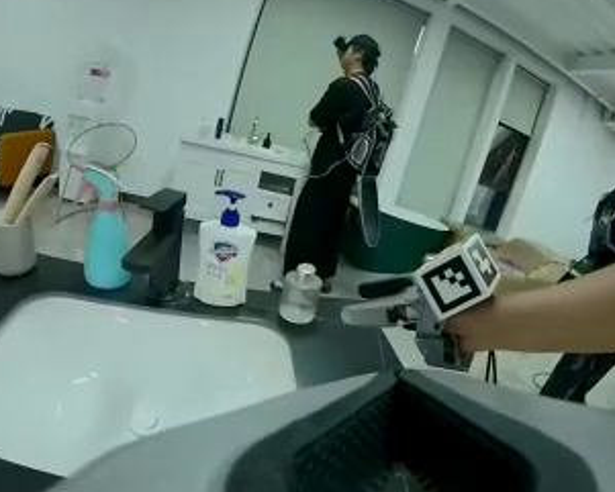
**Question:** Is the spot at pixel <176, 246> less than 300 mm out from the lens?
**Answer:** No.

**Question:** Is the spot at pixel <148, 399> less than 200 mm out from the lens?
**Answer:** No.

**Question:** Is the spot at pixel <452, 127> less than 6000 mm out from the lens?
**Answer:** Yes.

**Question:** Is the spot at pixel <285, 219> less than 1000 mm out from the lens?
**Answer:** No.

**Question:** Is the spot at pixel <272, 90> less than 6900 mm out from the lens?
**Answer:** Yes.

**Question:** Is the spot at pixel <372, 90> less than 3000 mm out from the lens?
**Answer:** Yes.

